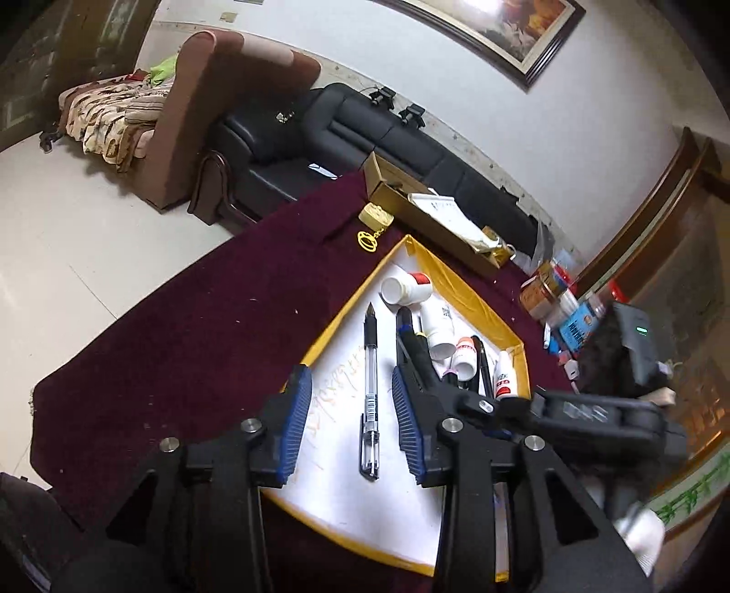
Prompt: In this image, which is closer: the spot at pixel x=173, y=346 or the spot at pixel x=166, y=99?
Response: The spot at pixel x=173, y=346 is the nearer one.

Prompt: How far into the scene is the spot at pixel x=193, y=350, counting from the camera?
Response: The spot at pixel x=193, y=350 sits about 15 cm away.

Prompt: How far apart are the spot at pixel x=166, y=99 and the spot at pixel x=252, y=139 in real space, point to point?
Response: Approximately 46 cm.

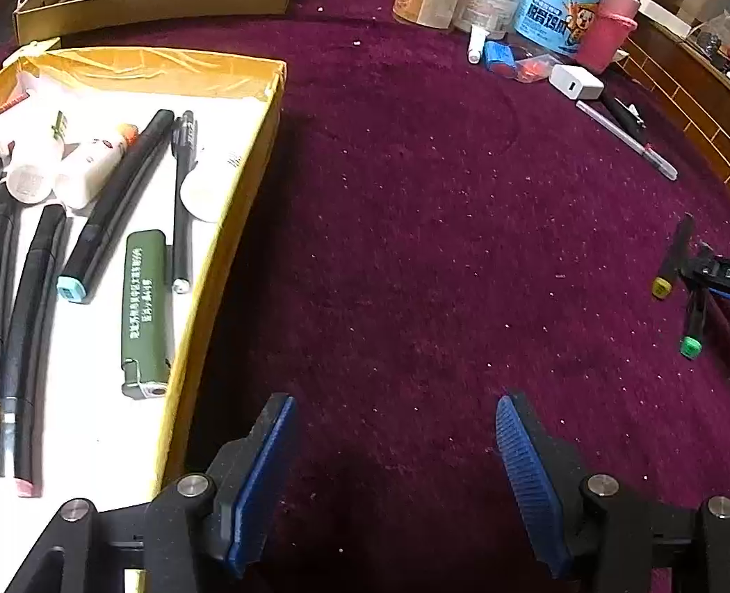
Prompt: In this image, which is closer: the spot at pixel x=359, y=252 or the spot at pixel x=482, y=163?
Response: The spot at pixel x=359, y=252 is the nearer one.

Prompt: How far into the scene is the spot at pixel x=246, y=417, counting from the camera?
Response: The spot at pixel x=246, y=417 sits about 16 cm away.

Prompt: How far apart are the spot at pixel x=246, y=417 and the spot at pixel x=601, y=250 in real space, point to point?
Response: Approximately 25 cm.

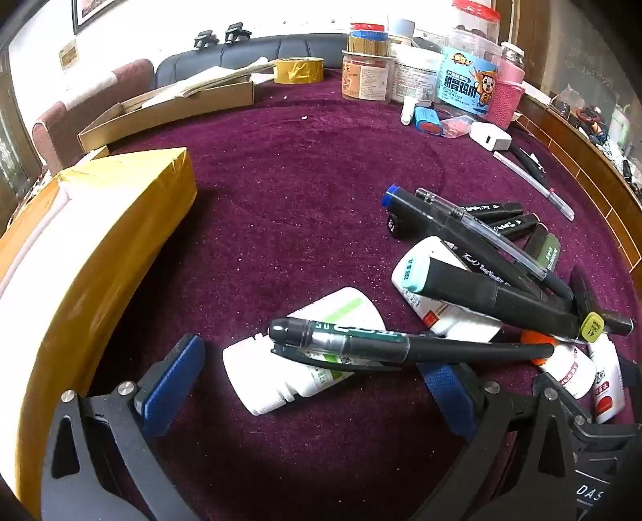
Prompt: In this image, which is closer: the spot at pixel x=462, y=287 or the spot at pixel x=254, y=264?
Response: The spot at pixel x=462, y=287 is the nearer one.

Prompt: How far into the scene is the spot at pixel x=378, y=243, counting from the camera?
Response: The spot at pixel x=378, y=243 sits about 15 cm away.

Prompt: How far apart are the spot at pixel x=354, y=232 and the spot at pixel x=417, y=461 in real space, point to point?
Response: Approximately 13 cm.

